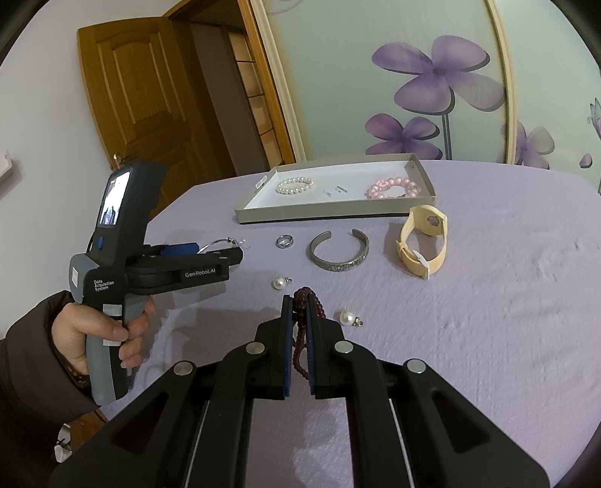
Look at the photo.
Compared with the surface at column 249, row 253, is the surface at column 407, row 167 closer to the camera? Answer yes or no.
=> no
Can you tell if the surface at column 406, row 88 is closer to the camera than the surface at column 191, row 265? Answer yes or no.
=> no
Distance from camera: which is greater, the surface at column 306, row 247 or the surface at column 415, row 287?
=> Looks like the surface at column 306, row 247.
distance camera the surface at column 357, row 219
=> Its depth is about 319 millimetres.
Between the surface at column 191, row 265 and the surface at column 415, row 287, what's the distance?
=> Best guess: 197 millimetres.
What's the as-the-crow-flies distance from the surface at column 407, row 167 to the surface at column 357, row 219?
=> Looks like 186 millimetres.
